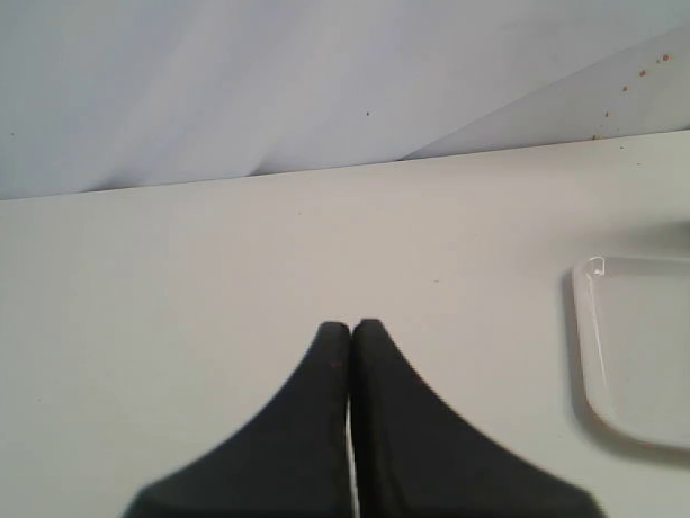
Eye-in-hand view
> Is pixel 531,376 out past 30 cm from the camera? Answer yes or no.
Yes
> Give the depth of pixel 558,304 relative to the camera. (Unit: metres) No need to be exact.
0.44 m
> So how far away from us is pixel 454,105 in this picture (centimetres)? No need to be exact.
67 cm
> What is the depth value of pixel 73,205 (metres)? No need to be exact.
0.71 m
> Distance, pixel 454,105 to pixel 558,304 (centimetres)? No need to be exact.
32 cm
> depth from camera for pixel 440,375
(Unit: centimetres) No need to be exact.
39 cm
